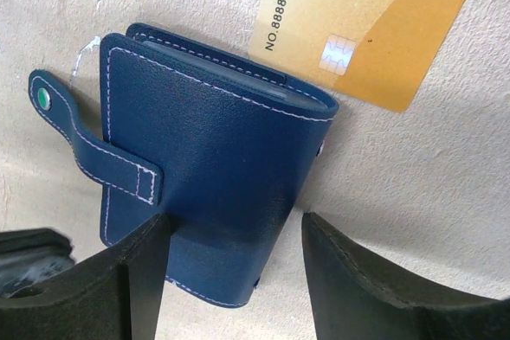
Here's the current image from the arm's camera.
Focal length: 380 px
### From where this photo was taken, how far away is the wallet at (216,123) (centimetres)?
around 11.6 cm

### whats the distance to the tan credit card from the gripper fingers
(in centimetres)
around 8.1 cm

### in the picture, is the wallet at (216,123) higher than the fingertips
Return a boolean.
true

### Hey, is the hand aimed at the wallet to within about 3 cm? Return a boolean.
false

